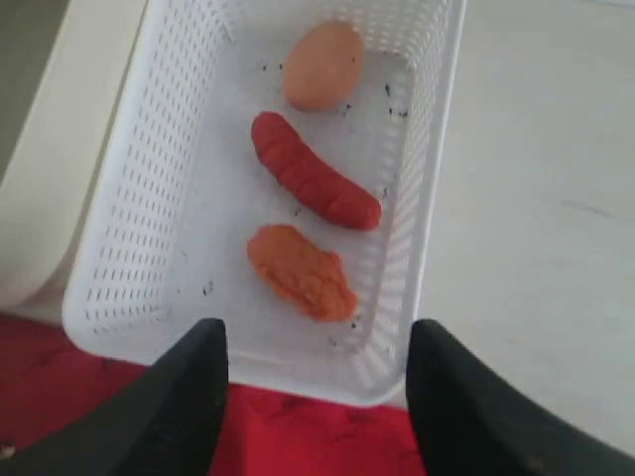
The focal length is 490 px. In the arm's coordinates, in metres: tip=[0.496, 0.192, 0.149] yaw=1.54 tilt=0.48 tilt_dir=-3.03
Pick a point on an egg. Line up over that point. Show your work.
Egg: at (322, 64)
Spot straight below the gripper: (328, 311)
Offset right in the picture ≈ -0.005 m
Offset up in the picture ≈ 0.140 m
Picture right, in the arm's axes = (cos(yaw), sin(yaw)) = (cos(1.54), sin(1.54)) = (0.031, 1.000)
Picture up, in the arm's axes = (-sin(yaw), cos(yaw)) = (-1.000, 0.031)
Move = offset right × picture right + offset up × picture up = -0.005 × (0.031, 1.000) + 0.140 × (-1.000, 0.031) = (-0.140, -0.001) m
New position = tip + move = (0.496, 0.192) + (-0.140, -0.001) = (0.356, 0.191) m
Length of the move = √((-0.140)² + (-0.001)²) = 0.140 m
Already lined up (within 0.02 m)? 0.140 ≥ 0.02, so no
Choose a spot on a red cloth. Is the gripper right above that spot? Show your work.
Red cloth: at (276, 433)
Spot straight below the gripper: (328, 311)
Offset right in the picture ≈ -0.027 m
Offset up in the picture ≈ -0.067 m
Picture right, in the arm's axes = (cos(yaw), sin(yaw)) = (cos(1.54), sin(1.54)) = (0.031, 1.000)
Picture up, in the arm's axes = (-sin(yaw), cos(yaw)) = (-1.000, 0.031)
Move = offset right × picture right + offset up × picture up = -0.027 × (0.031, 1.000) + (-0.067) × (-1.000, 0.031) = (0.066, -0.029) m
New position = tip + move = (0.496, 0.192) + (0.066, -0.029) = (0.562, 0.163) m
Length of the move = √(0.066² + (-0.029)²) = 0.072 m
Lined up (within 0.02 m)? 0.072 ≥ 0.02, so no
